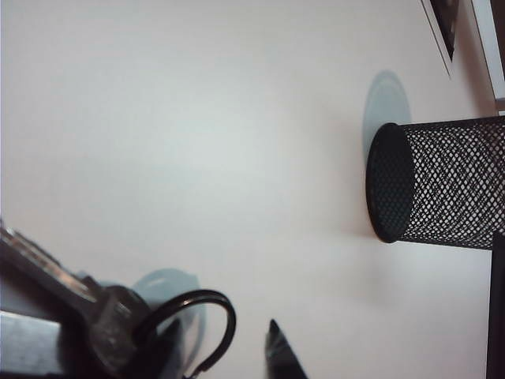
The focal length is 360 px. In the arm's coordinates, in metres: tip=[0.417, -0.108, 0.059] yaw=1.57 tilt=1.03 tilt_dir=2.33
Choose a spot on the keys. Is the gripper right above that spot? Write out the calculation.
Keys: at (99, 328)
Going straight down, the gripper lands at: (180, 322)
Gap right in the picture ≈ -0.022 m
Gap up in the picture ≈ 0.002 m
Picture right, in the arm's axes = (cos(yaw), sin(yaw)) = (cos(1.57), sin(1.57)) = (0.001, 1.000)
Picture up, in the arm's axes = (-sin(yaw), cos(yaw)) = (-1.000, 0.001)
Move = gap right * picture right + gap up * picture up = -0.022 * (0.001, 1.000) + 0.002 * (-1.000, 0.001) = (-0.002, -0.022) m
New position = tip + move = (0.417, -0.108) + (-0.002, -0.022) = (0.415, -0.130) m
Length of the move = sqrt((-0.002)^2 + (-0.022)^2) = 0.022 m
Lined up (within 0.02 m)? 0.022 >= 0.02, so no
